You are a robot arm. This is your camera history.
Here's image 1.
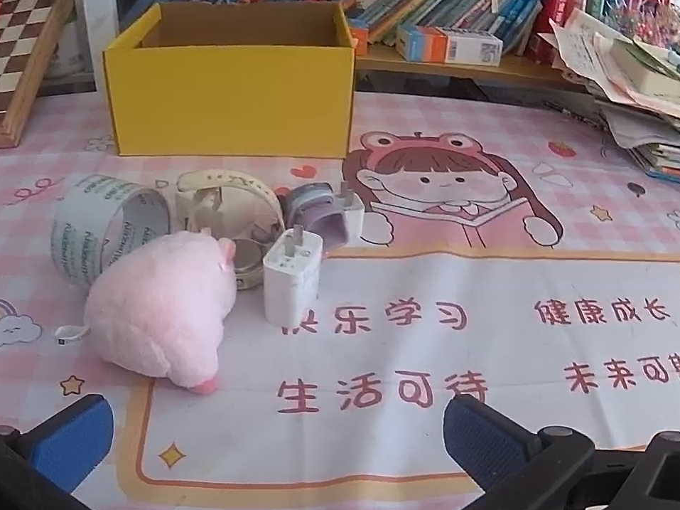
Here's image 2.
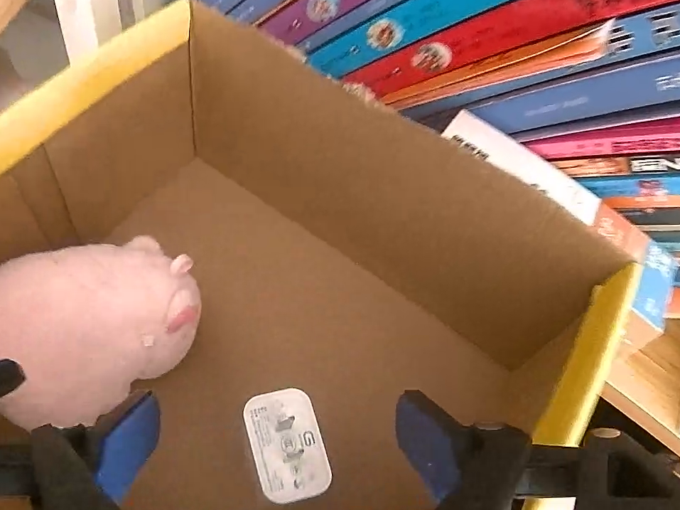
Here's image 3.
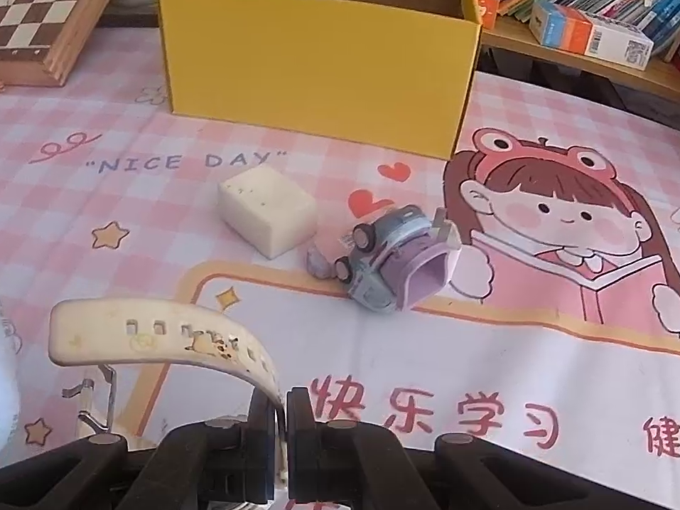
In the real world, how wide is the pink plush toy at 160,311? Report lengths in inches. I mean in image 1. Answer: 3.1
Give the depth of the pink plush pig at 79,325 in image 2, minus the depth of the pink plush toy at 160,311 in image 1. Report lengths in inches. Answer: -3.1
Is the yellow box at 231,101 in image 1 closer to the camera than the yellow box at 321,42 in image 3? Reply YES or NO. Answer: NO
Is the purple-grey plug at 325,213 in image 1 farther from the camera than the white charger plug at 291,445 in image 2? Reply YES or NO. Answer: YES
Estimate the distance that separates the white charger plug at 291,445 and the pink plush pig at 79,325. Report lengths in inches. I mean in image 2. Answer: 3.7
